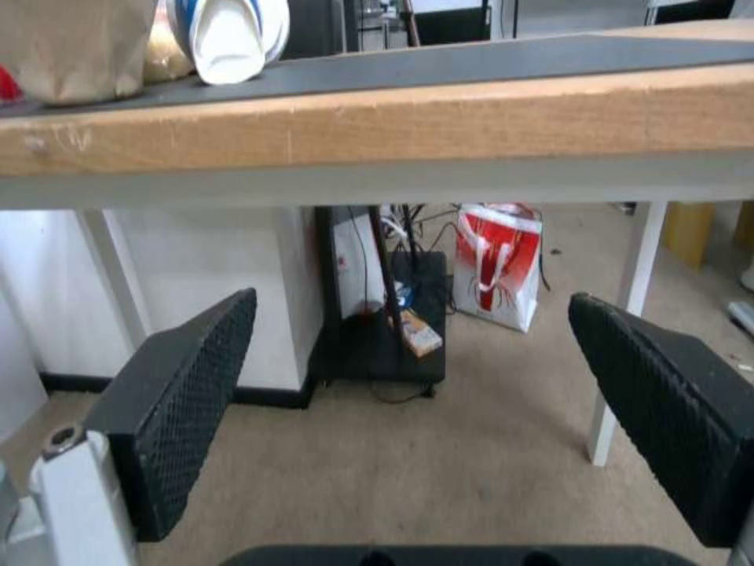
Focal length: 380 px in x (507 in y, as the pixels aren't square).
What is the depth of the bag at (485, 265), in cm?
128.7
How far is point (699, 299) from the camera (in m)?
1.424
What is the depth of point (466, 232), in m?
1.358
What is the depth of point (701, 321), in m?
1.316
